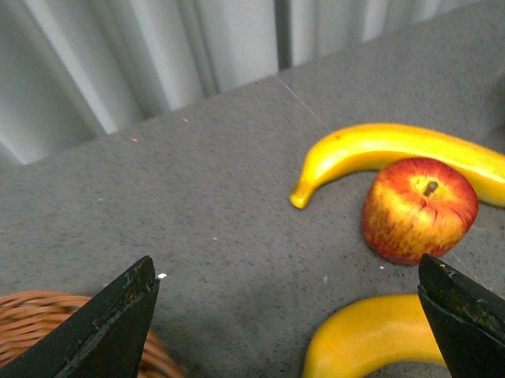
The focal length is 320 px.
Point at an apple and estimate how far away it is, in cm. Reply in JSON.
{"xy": [421, 205], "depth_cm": 19.5}
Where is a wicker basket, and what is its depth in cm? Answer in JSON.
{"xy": [30, 314], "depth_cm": 17.3}
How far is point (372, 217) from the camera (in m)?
0.22
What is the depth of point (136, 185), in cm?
32.1
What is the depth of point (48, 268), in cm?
26.9
